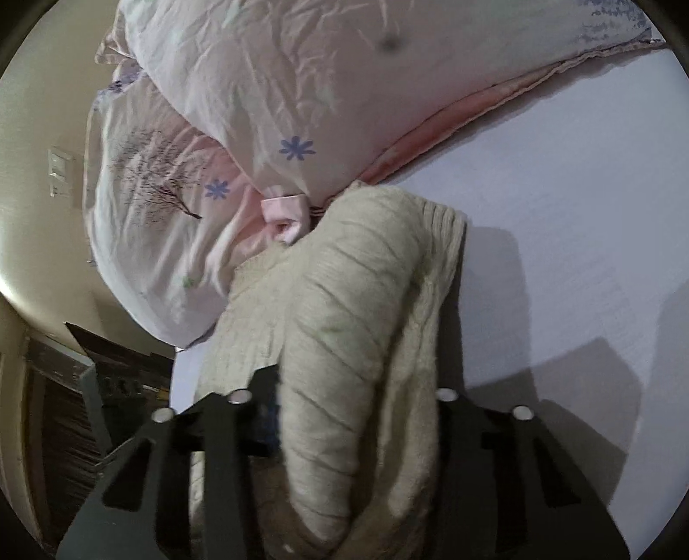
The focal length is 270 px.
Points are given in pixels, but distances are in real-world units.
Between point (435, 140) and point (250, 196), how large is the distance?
0.190m

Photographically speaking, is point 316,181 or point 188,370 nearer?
point 316,181

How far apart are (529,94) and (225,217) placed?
0.300m

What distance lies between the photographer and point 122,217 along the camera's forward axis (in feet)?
0.788

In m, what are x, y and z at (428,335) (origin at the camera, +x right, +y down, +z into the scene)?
(0.032, 0.021, 0.097)

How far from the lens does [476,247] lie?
0.126 metres

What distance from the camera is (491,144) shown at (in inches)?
5.35

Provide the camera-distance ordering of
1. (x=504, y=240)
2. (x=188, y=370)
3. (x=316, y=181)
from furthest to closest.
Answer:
1. (x=188, y=370)
2. (x=316, y=181)
3. (x=504, y=240)

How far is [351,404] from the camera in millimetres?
75

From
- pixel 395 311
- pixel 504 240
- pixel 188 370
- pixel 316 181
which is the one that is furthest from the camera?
pixel 188 370

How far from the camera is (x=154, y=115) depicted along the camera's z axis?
7.44 inches

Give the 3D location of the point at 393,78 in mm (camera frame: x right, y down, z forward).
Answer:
(29, -120, 124)

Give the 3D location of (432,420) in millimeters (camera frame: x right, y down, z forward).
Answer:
(29, 46, 76)

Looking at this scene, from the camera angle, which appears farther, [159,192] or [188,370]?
[188,370]

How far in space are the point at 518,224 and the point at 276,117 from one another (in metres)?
0.159

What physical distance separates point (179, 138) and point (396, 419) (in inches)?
11.95

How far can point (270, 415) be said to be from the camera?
0.076m

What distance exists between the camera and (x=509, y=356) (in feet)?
0.307

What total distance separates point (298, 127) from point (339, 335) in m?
0.144

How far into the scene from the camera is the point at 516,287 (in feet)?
0.335

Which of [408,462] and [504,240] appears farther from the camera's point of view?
[504,240]

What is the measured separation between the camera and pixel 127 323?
2.635ft

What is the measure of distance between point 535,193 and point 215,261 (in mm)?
298
